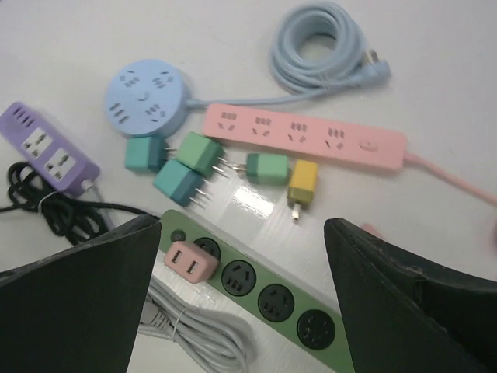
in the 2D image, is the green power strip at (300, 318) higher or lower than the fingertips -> lower
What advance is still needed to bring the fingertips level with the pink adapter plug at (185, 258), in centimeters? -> 4.6 cm
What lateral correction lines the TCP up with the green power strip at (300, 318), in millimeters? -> right 55 mm
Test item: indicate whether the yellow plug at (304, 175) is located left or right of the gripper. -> right
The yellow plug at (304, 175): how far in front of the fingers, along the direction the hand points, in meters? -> 0.131 m
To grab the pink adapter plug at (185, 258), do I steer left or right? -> left
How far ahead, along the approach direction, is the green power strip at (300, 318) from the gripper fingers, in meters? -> 0.009 m
